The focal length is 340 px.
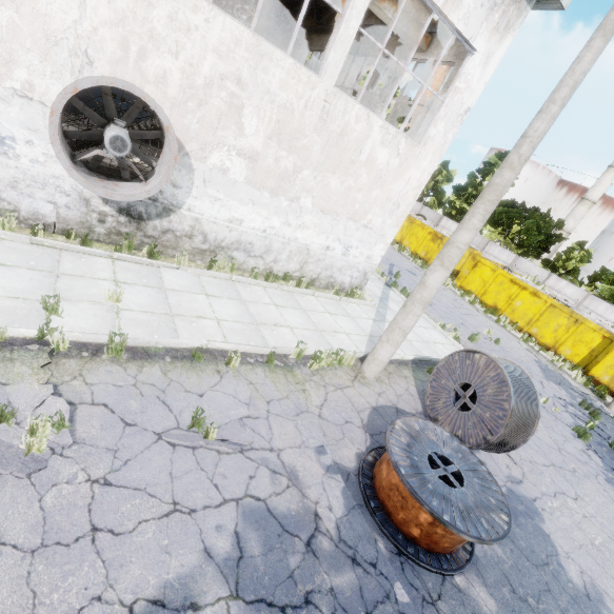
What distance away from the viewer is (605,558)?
655 cm

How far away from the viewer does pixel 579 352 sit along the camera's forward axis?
1894 centimetres

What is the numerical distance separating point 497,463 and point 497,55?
11078 mm

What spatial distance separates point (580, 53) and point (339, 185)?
5650 mm

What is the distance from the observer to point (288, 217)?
392 inches

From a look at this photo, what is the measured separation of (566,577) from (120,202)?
444 inches

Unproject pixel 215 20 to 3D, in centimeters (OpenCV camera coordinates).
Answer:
(-181, -562, 671)

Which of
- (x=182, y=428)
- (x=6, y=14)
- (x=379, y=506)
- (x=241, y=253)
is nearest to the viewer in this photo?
(x=182, y=428)

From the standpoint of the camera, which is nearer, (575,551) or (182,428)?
(182,428)

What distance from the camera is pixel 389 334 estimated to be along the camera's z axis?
25.9 feet

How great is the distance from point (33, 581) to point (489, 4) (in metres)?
13.9

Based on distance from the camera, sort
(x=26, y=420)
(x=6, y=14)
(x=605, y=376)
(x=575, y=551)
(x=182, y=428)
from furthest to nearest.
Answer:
(x=605, y=376)
(x=575, y=551)
(x=6, y=14)
(x=182, y=428)
(x=26, y=420)

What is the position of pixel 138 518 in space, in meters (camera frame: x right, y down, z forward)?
(-1.84, 2.30, 3.55)

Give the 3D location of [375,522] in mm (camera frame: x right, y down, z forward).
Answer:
(991, 3152, 4872)

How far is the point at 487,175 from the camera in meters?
34.6

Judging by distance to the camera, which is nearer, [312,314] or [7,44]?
[7,44]

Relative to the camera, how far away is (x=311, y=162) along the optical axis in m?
9.31

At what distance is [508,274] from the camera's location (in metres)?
22.3

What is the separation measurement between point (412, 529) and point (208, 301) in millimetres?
5994

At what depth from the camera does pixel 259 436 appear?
17.2ft

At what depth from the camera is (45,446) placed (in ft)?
11.8

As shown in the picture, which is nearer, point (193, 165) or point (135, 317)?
point (135, 317)

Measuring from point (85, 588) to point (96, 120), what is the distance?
794 cm
